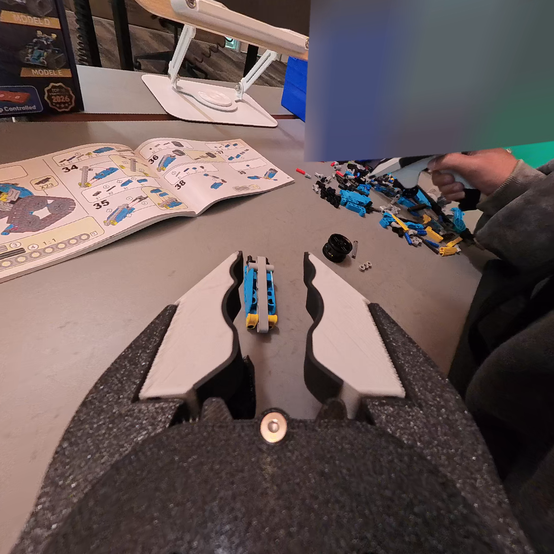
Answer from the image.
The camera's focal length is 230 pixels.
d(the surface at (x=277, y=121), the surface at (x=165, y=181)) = 0.35 meters.
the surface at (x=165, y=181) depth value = 0.27 meters.
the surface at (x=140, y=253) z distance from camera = 0.21 meters.
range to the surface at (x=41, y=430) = 0.12 meters.
